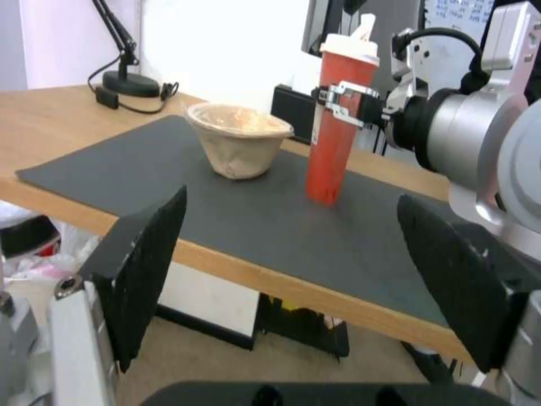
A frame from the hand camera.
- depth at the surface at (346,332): 139.6 cm
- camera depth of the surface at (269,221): 36.4 cm
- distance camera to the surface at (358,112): 34.4 cm
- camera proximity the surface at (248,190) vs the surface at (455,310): the surface at (455,310)
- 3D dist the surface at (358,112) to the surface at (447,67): 273.1 cm
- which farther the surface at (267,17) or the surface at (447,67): the surface at (447,67)
